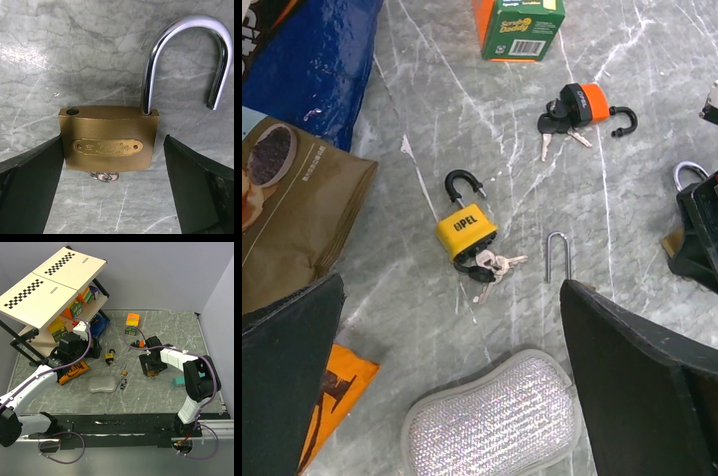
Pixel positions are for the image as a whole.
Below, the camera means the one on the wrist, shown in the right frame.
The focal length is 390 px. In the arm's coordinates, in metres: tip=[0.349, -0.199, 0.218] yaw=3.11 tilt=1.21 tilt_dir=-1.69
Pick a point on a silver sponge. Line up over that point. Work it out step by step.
Silver sponge: at (492, 416)
Going straight down, the gripper lands at: (410, 331)
Gap right in the image ≈ 0.070 m
Gap up in the image ≈ -0.068 m
Image right, in the arm's axes = (cos(yaw), sin(yaw)) = (cos(3.11), sin(3.11)) = (-1.000, 0.032)
Image up, in the arm's axes = (-sin(yaw), cos(yaw)) = (-0.032, -1.000)
Move = gap right * image right + gap up * image up = 0.070 * (-1.000, 0.032) + (-0.068) * (-0.032, -1.000) = (-0.068, 0.070) m
New position = tip + move = (0.349, -0.199) + (-0.068, 0.070) = (0.281, -0.129) m
Length of the move = sqrt((-0.068)^2 + 0.070^2) = 0.098 m
Lined up before moving (within 0.02 m)? 0.098 >= 0.02, so no
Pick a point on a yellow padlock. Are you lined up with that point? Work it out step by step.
Yellow padlock: at (467, 233)
Going straight down, the gripper lands at: (410, 331)
Gap right in the image ≈ 0.043 m
Gap up in the image ≈ 0.082 m
Image right, in the arm's axes = (cos(yaw), sin(yaw)) = (cos(3.11), sin(3.11)) = (-1.000, 0.032)
Image up, in the arm's axes = (-sin(yaw), cos(yaw)) = (-0.032, -1.000)
Move = gap right * image right + gap up * image up = 0.043 * (-1.000, 0.032) + 0.082 * (-0.032, -1.000) = (-0.046, -0.081) m
New position = tip + move = (0.349, -0.199) + (-0.046, -0.081) = (0.303, -0.280) m
Length of the move = sqrt((-0.046)^2 + (-0.081)^2) = 0.093 m
Lined up (within 0.02 m)? 0.093 >= 0.02, so no
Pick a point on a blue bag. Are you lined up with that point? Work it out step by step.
Blue bag: at (318, 61)
Going straight down, the gripper lands at: (410, 331)
Gap right in the image ≈ -0.092 m
Gap up in the image ≈ 0.208 m
Image right, in the arm's axes = (cos(yaw), sin(yaw)) = (cos(3.11), sin(3.11)) = (-1.000, 0.032)
Image up, in the arm's axes = (-sin(yaw), cos(yaw)) = (-0.032, -1.000)
Move = gap right * image right + gap up * image up = -0.092 * (-1.000, 0.032) + 0.208 * (-0.032, -1.000) = (0.085, -0.211) m
New position = tip + move = (0.349, -0.199) + (0.085, -0.211) = (0.434, -0.410) m
Length of the move = sqrt(0.085^2 + (-0.211)^2) = 0.227 m
Lined up (within 0.02 m)? 0.227 >= 0.02, so no
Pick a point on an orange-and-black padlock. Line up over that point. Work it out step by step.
Orange-and-black padlock: at (591, 104)
Going straight down, the gripper lands at: (410, 331)
Gap right in the image ≈ 0.177 m
Gap up in the image ≈ 0.239 m
Image right, in the arm's axes = (cos(yaw), sin(yaw)) = (cos(3.11), sin(3.11)) = (-1.000, 0.032)
Image up, in the arm's axes = (-sin(yaw), cos(yaw)) = (-0.032, -1.000)
Move = gap right * image right + gap up * image up = 0.177 * (-1.000, 0.032) + 0.239 * (-0.032, -1.000) = (-0.185, -0.233) m
New position = tip + move = (0.349, -0.199) + (-0.185, -0.233) = (0.164, -0.432) m
Length of the move = sqrt((-0.185)^2 + (-0.233)^2) = 0.298 m
Lined up before moving (within 0.02 m)? 0.298 >= 0.02, so no
